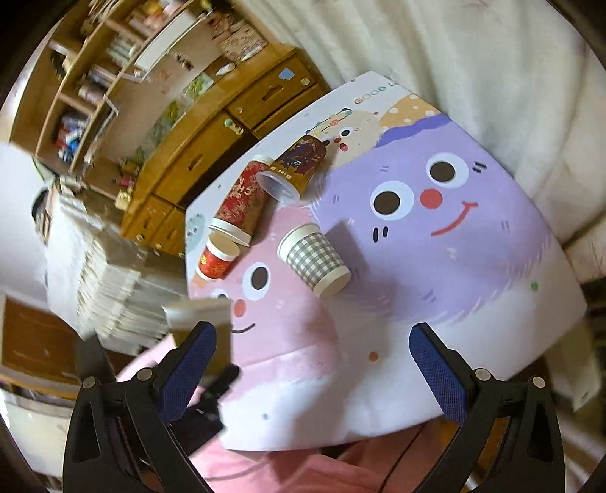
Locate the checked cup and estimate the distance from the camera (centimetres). (314, 260), 32.6 centimetres
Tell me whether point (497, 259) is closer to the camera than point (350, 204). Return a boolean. true
